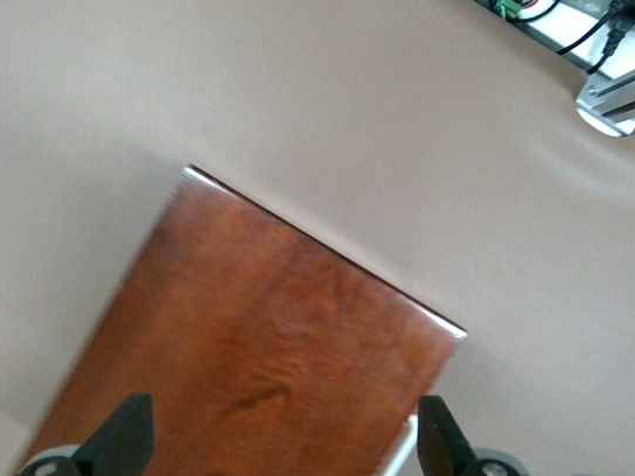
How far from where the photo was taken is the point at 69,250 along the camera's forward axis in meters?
0.571

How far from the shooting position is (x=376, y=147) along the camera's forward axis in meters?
0.569

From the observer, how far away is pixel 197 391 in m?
0.359

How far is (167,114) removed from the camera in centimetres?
56.8

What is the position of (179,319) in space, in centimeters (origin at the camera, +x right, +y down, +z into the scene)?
(-11.0, 6.5, 35.8)

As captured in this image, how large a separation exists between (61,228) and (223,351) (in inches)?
13.58

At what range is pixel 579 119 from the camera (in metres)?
0.570

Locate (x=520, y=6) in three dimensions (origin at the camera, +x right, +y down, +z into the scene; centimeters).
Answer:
(25.1, -28.7, 56.5)

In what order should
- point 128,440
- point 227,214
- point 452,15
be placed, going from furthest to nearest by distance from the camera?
point 452,15
point 227,214
point 128,440

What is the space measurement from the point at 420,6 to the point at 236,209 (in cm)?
39.0

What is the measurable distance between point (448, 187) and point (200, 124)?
32.2cm

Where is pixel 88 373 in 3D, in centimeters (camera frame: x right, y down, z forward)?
(-18.5, 11.0, 35.9)

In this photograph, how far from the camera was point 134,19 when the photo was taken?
1.855 feet

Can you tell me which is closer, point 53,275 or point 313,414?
point 313,414

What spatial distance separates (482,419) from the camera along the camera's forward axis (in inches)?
22.69

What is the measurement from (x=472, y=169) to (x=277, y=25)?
0.995ft

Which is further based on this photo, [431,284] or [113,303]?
[431,284]

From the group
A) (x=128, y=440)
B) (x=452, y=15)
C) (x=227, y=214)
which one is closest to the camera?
(x=128, y=440)

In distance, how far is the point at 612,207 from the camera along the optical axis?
572 mm

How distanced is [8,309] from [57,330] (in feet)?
0.226

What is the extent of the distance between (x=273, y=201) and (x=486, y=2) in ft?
1.189

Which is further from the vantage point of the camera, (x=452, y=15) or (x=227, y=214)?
(x=452, y=15)

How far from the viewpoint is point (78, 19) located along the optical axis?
1.854ft
